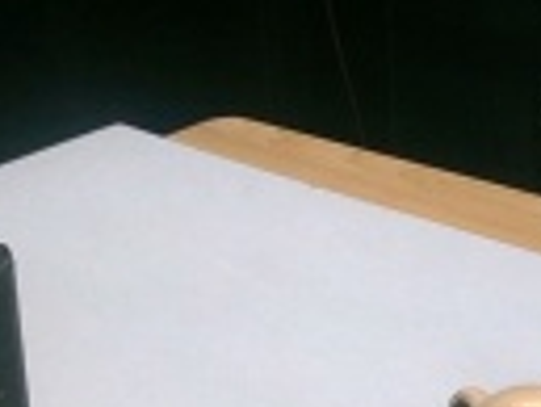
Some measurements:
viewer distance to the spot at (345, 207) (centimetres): 52.7
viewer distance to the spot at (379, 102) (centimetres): 163.1
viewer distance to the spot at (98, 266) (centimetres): 48.1
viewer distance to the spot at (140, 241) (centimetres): 50.5
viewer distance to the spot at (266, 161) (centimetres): 64.5
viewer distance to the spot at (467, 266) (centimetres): 44.8
